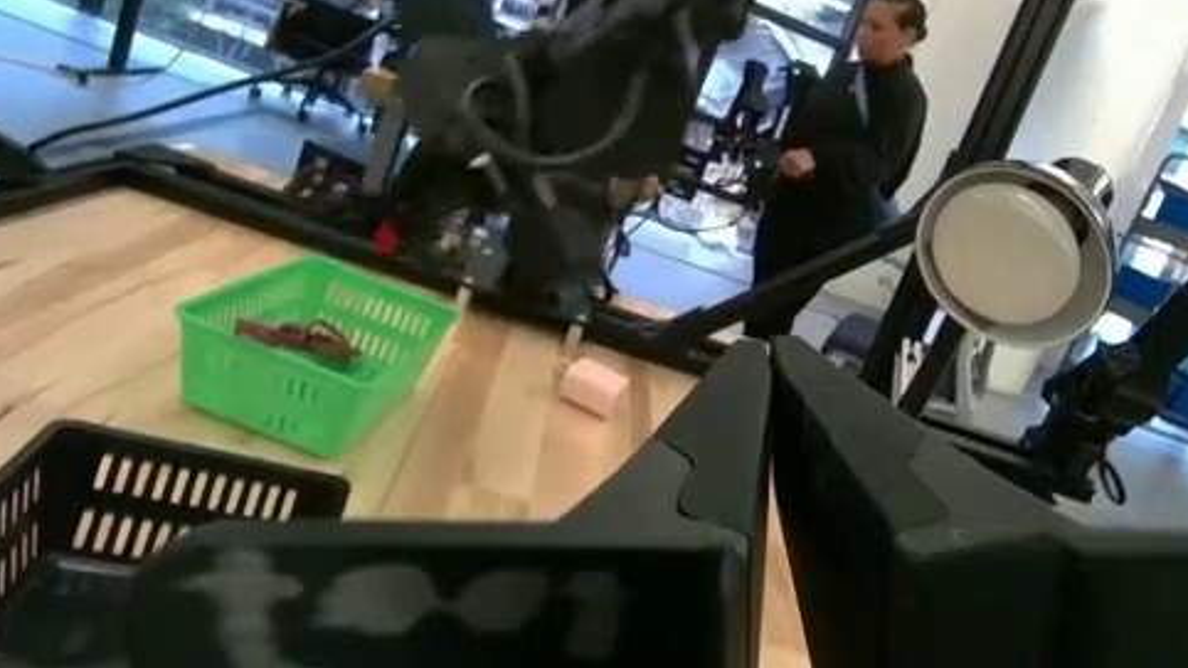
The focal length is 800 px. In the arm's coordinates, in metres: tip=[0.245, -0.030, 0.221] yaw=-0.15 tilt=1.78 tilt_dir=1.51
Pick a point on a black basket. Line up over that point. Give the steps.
Black basket: at (20, 568)
Where the gripper would land: below the picture
Gap right in the picture ~ -0.195 m
Gap up in the picture ~ 0.163 m
Picture right, in the arm's axes = (cos(yaw), sin(yaw)) = (cos(-0.15), sin(-0.15)) = (0.989, -0.149)
Picture up, in the arm's axes = (-sin(yaw), cos(yaw)) = (0.149, 0.989)
Move = gap right * picture right + gap up * picture up = -0.195 * (0.989, -0.149) + 0.163 * (0.149, 0.989) = (-0.169, 0.190) m
Goal = tip + move = (0.245, -0.030) + (-0.169, 0.190) = (0.076, 0.160) m
Distance to move = sqrt((-0.169)**2 + 0.190**2) = 0.254 m
Lined up already (within 0.02 m)? 0.254 >= 0.02, so no
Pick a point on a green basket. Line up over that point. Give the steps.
Green basket: at (311, 403)
Where the gripper would land: below the picture
Gap right in the picture ~ -0.166 m
Gap up in the picture ~ 0.308 m
Picture right, in the arm's axes = (cos(yaw), sin(yaw)) = (cos(-0.15), sin(-0.15)) = (0.989, -0.149)
Picture up, in the arm's axes = (-sin(yaw), cos(yaw)) = (0.149, 0.989)
Move = gap right * picture right + gap up * picture up = -0.166 * (0.989, -0.149) + 0.308 * (0.149, 0.989) = (-0.118, 0.329) m
Goal = tip + move = (0.245, -0.030) + (-0.118, 0.329) = (0.127, 0.299) m
Distance to move = sqrt((-0.118)**2 + 0.329**2) = 0.350 m
Lined up already (within 0.02 m)? 0.350 >= 0.02, so no
